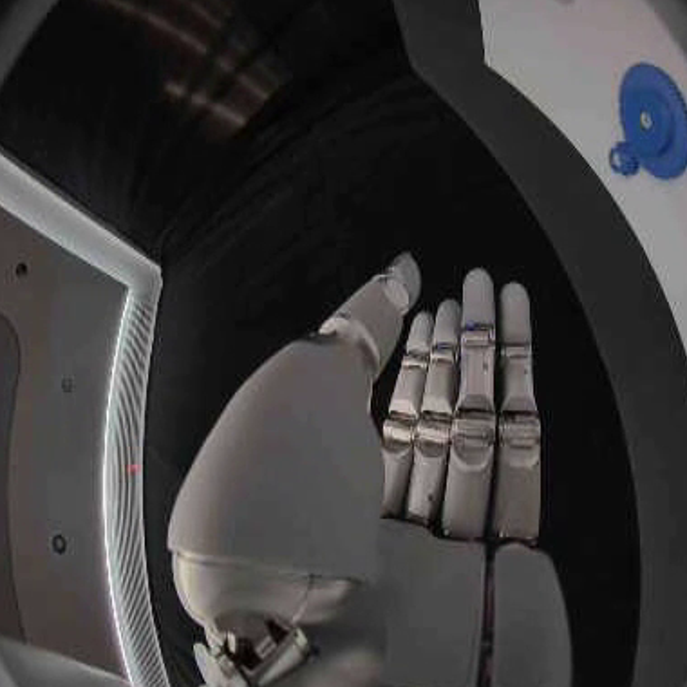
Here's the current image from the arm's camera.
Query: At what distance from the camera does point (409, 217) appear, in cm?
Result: Roughly 70.7 centimeters.
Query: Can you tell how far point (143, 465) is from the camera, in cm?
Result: I'd estimate 107.9 centimeters.
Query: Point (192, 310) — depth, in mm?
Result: 1114 millimeters.
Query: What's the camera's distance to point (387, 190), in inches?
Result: 30.1 inches from the camera.
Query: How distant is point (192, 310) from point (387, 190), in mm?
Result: About 1000 millimeters apart.
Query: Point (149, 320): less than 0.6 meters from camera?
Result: nope
